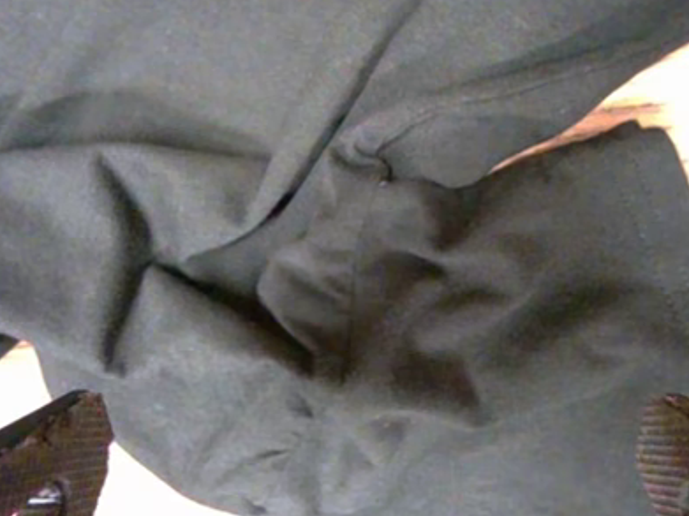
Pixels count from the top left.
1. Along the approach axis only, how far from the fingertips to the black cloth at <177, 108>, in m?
0.128 m.
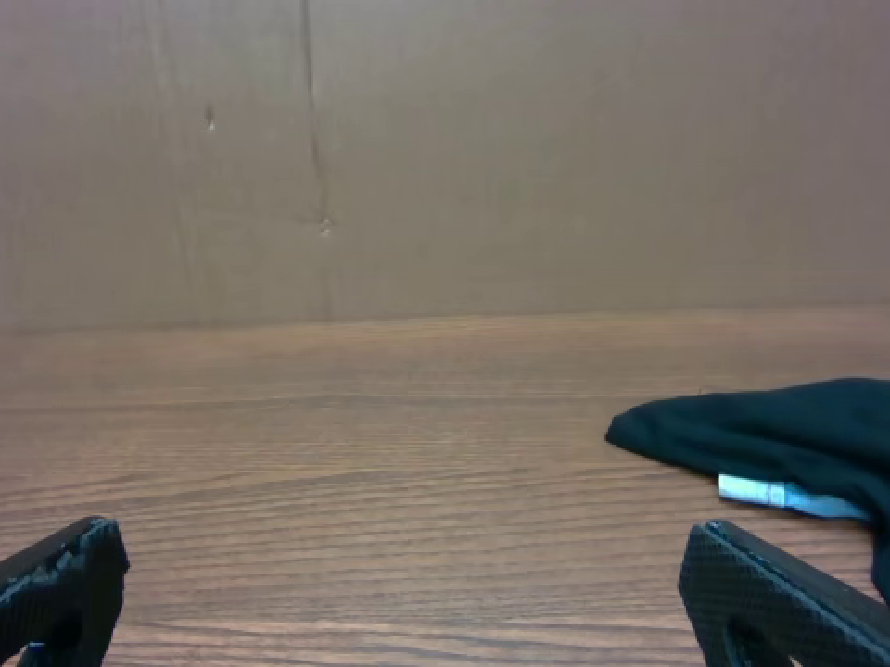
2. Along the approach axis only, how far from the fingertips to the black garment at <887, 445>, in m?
0.219 m.
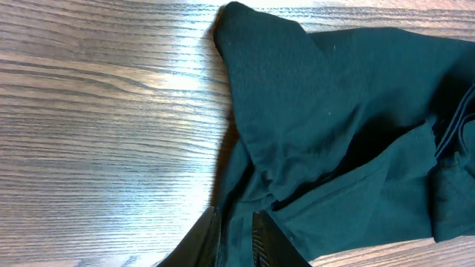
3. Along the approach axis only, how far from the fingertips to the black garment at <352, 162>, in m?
0.116 m.
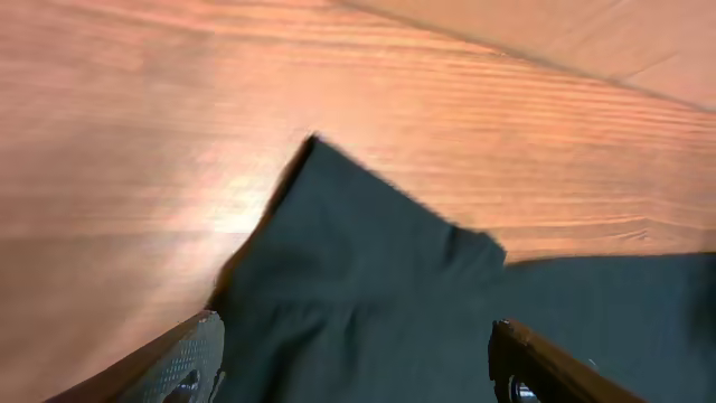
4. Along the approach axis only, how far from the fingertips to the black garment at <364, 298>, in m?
0.117 m.
